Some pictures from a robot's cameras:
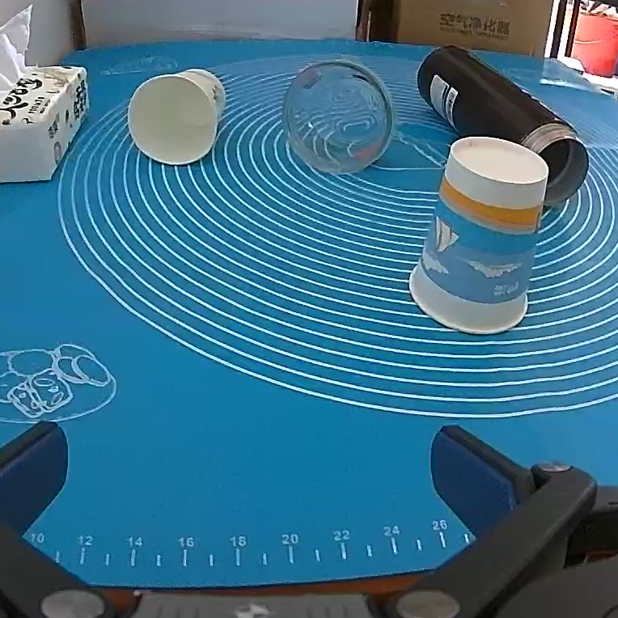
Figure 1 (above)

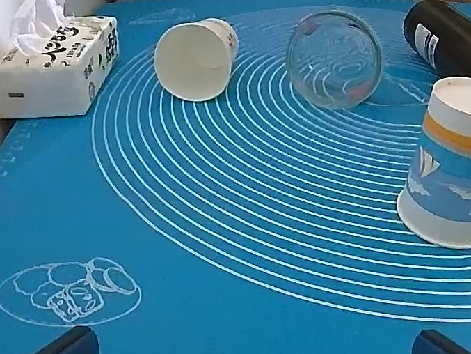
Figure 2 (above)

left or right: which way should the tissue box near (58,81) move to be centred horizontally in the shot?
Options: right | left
right
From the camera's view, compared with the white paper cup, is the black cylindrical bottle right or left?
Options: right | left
right
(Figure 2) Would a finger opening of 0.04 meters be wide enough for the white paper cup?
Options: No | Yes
No
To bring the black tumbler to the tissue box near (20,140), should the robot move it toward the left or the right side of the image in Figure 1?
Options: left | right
left
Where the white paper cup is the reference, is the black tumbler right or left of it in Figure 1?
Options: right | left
right
